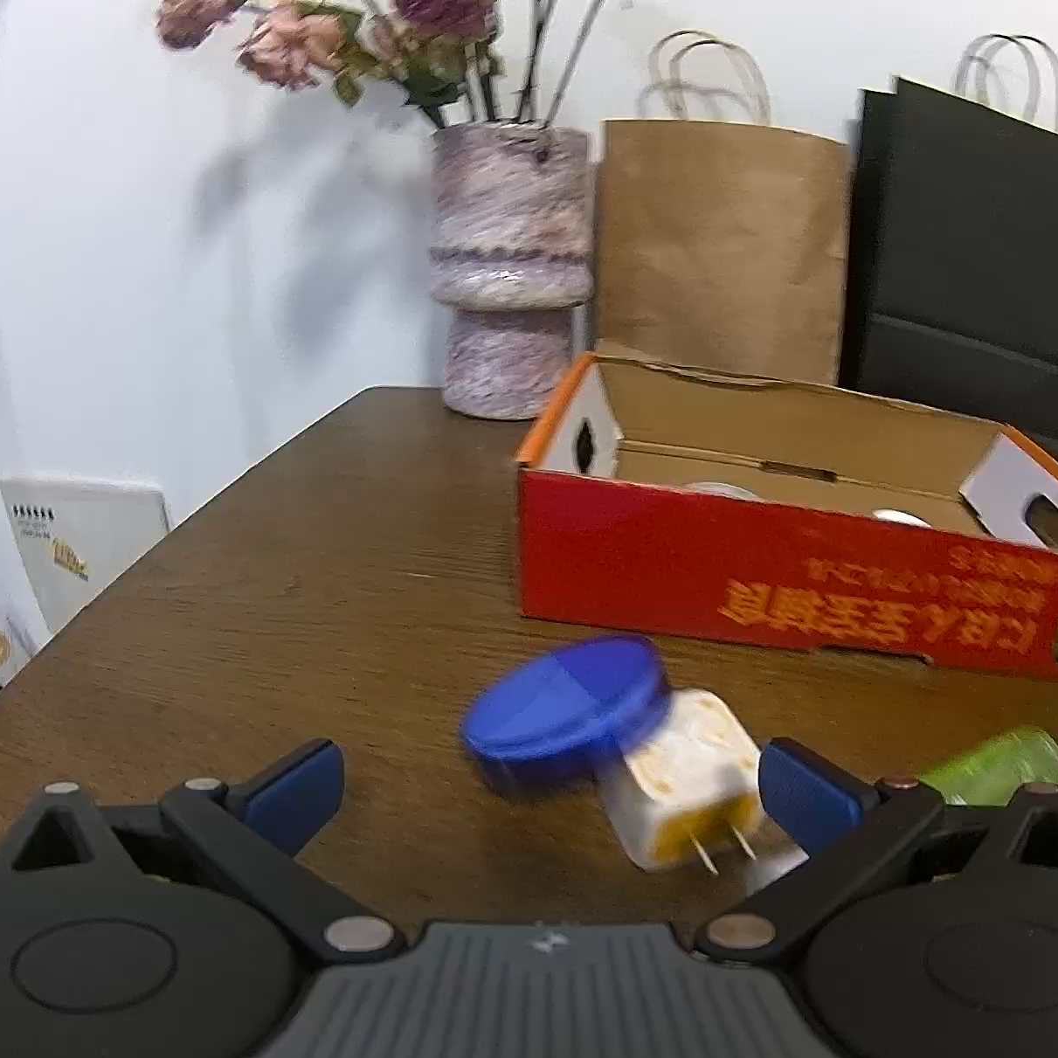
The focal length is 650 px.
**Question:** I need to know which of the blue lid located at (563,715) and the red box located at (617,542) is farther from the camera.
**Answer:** The red box.

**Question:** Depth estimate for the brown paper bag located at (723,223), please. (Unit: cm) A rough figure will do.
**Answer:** 45cm.

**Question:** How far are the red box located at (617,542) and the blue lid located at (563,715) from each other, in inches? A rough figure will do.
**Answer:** 4in.

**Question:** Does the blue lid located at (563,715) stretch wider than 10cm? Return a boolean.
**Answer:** False

